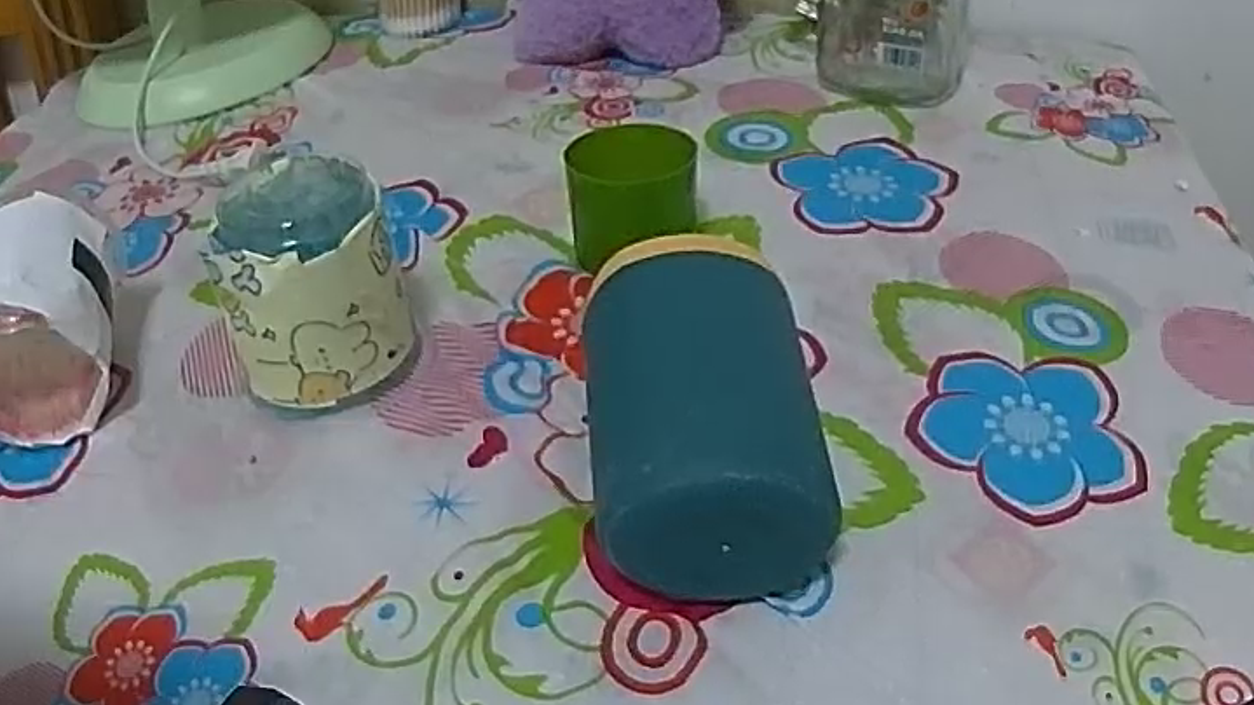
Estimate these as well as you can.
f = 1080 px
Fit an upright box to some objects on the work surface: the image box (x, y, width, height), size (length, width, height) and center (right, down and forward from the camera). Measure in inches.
1. teal cylindrical container: [583, 234, 259, 368]; [3.8, 2.4, 2.2]; [0.8, 0.9, 12.0] in

